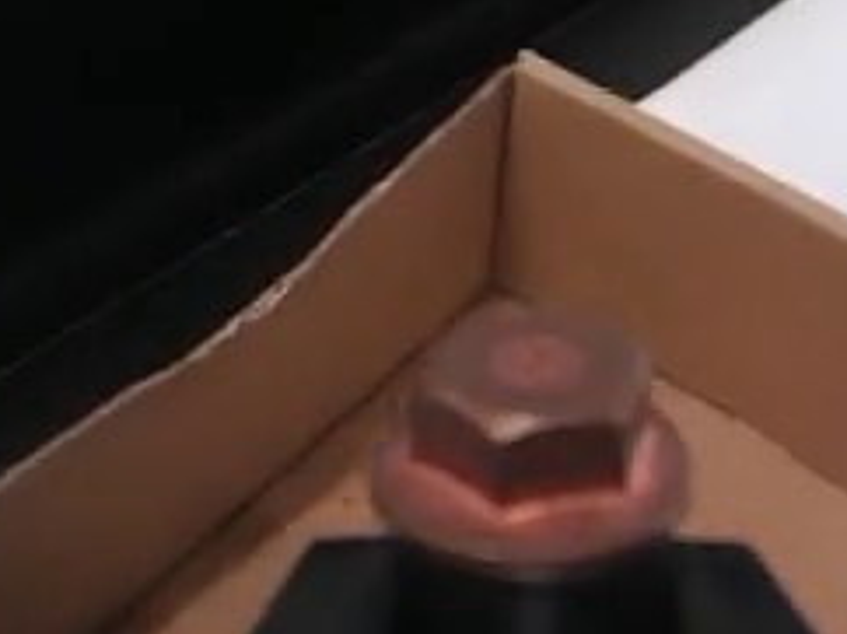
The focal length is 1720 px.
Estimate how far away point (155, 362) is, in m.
0.296
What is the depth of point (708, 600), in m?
0.104
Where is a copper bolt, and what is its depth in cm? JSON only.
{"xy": [530, 457], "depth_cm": 10.2}
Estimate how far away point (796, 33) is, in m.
0.358
